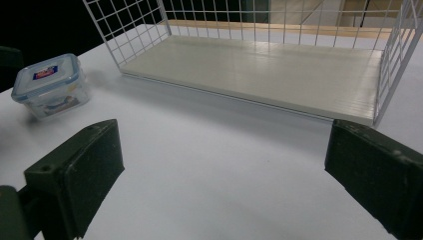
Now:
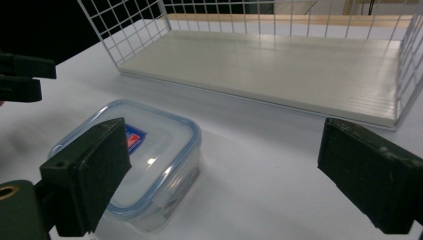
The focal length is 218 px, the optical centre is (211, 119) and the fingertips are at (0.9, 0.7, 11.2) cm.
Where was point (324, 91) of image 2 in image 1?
[312, 94]
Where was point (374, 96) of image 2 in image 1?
[357, 99]
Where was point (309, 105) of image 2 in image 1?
[299, 106]
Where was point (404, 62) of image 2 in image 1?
[383, 69]
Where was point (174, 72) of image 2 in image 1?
[173, 74]
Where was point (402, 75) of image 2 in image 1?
[381, 81]
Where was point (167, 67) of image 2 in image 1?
[167, 69]
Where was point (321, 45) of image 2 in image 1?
[312, 52]
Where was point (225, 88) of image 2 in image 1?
[222, 90]
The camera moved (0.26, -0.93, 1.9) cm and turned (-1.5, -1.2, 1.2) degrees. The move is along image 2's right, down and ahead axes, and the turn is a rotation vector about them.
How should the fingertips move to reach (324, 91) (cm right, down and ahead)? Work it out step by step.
In image 1: (312, 94)
Lens distortion: small
Without the rotation = (312, 94) rotated by (1.5, 1.2, -1.2) degrees = (317, 86)
Disparity in x = 317 − 324 = -7 px, too small to triangulate
Depth ≈ 23.2 cm
Right of the camera ≈ 12.2 cm
Down from the camera ≈ -3.0 cm
Offset = (right, down, depth) − fingertips = (12.2, -3.0, 23.2) − (0.9, 0.7, 11.2) = (11.3, -3.7, 12.0) cm
Between the fingers? no
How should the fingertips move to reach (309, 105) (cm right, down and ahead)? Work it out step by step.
In image 1: (299, 106)
Lens distortion: small
Without the rotation = (299, 106) rotated by (1.5, 1.2, -1.2) degrees = (304, 98)
Disparity in y = 98 − 105 = -7 px, too small to triangulate
Depth ≈ 22.3 cm
Right of the camera ≈ 10.2 cm
Down from the camera ≈ -1.5 cm
Offset = (right, down, depth) − fingertips = (10.2, -1.5, 22.3) − (0.9, 0.7, 11.2) = (9.3, -2.2, 11.1) cm
Between the fingers? no
